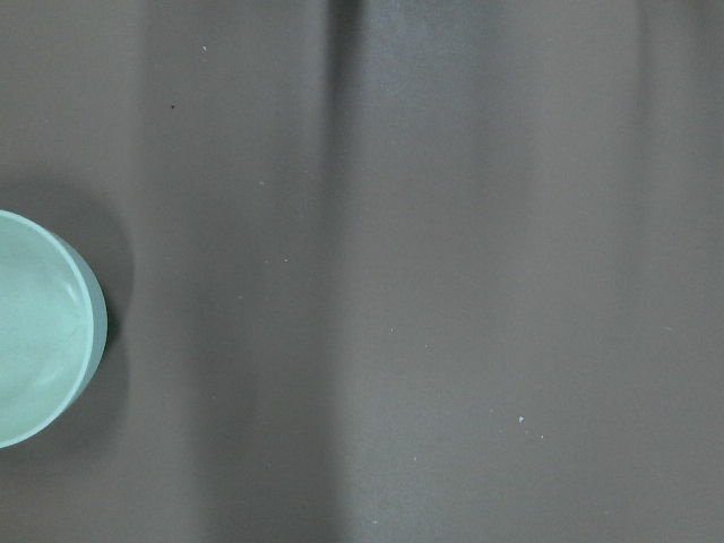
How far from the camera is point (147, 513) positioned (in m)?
0.34

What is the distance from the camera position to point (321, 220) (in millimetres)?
339

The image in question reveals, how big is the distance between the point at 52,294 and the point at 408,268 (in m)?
0.23

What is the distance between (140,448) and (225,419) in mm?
60

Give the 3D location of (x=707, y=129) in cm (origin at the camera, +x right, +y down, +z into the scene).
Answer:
(21.9, -8.9, 33.1)

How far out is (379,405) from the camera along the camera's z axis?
338mm

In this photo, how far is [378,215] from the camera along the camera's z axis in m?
0.34

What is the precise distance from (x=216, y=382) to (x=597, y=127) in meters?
0.30

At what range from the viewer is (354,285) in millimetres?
339

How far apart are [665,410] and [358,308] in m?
0.21

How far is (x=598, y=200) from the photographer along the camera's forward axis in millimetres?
333

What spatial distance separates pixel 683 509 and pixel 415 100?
312 millimetres

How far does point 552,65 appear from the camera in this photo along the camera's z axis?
33.5 cm

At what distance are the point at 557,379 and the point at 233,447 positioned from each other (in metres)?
0.21

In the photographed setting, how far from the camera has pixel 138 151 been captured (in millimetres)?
344

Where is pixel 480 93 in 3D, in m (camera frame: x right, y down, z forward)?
(0.075, -0.113, 0.336)

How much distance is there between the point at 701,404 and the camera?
0.33 m

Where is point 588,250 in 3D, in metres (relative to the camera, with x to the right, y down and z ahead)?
(0.144, -0.012, 0.334)
